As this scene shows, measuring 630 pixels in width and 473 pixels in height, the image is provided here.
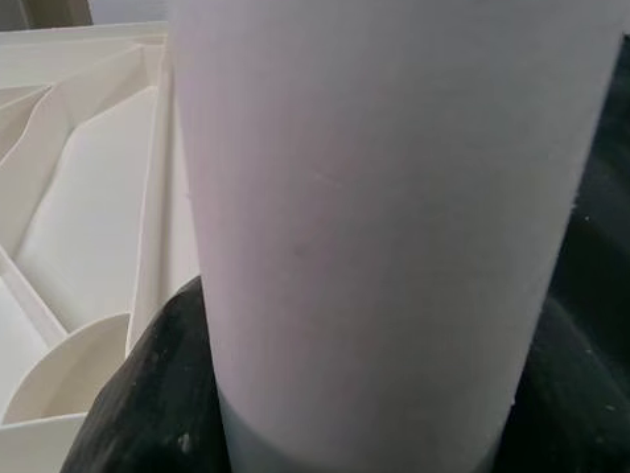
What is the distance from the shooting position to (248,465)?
0.062 m

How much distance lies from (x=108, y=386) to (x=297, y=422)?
0.026 m

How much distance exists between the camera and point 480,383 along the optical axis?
5.5 cm

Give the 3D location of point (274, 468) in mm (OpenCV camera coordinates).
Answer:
(-5, 26, 60)

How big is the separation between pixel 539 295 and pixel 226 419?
0.037 m

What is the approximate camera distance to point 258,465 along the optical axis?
0.061m

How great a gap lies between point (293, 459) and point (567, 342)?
3.4cm

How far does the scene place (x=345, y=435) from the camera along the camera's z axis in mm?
55

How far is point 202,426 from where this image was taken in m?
0.058

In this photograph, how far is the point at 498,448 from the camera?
0.063m

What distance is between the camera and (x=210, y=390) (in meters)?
0.061

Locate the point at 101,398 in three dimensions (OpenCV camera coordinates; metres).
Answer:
(-0.026, 0.020, 0.064)

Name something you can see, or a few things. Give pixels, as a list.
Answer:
- leg (388, 181)

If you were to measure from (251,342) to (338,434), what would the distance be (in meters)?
0.013

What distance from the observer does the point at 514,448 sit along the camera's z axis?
2.41 inches
